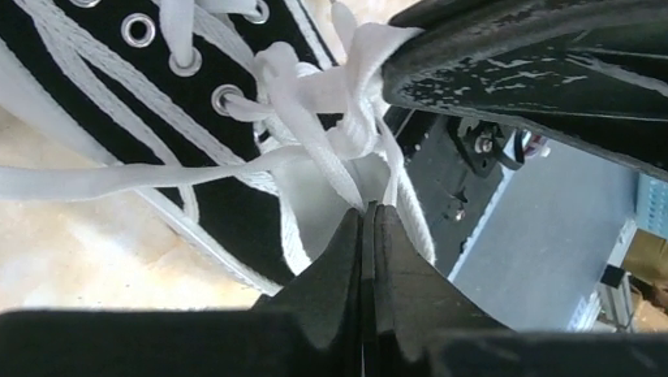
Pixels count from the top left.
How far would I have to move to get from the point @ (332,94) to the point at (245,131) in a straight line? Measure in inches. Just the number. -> 2.0
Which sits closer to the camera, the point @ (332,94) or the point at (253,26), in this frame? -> point @ (332,94)
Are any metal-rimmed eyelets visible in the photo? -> Yes, several metal-rimmed eyelets are visible.
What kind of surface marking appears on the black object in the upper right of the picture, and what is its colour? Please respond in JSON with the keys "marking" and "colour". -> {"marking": "irregular scuffs or worn patches", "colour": "pale grey"}
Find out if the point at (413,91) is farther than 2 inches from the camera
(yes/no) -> yes
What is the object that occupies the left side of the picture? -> A black and white shoe
